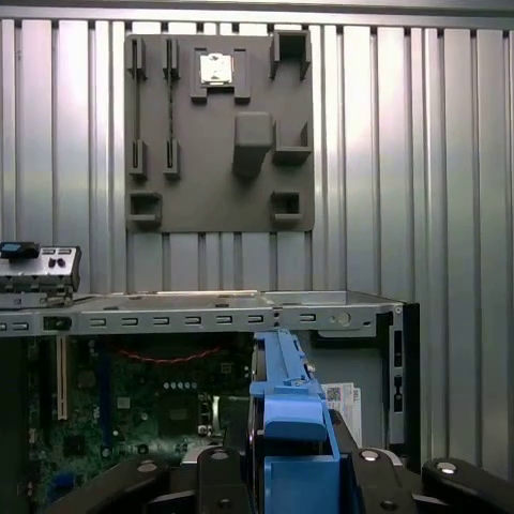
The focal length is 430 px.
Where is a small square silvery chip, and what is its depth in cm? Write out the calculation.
Location: (215, 64)
Endpoints: (200, 68), (231, 68)
Span in pixels = 231 - 200 = 31 px
Actual span ≈ 3.3 cm
Depth = focal length · actual span / span in pixels = 430 · 3.3 / 31 = 45.8 cm
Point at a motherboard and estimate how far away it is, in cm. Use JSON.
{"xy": [112, 398], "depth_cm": 44.7}
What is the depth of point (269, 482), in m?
0.110
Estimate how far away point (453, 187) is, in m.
0.486
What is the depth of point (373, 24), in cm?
48.4
